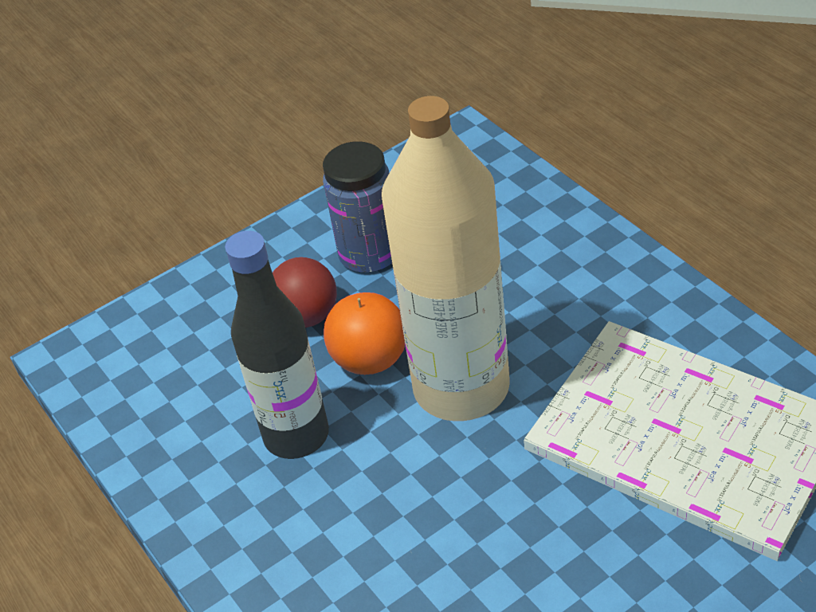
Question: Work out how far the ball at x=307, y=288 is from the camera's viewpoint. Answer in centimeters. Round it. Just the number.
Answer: 120

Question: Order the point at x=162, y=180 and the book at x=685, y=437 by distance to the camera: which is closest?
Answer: book at x=685, y=437

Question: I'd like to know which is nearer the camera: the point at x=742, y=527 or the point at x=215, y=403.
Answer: point at x=742, y=527

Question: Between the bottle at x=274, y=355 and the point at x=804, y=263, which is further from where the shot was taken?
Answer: point at x=804, y=263

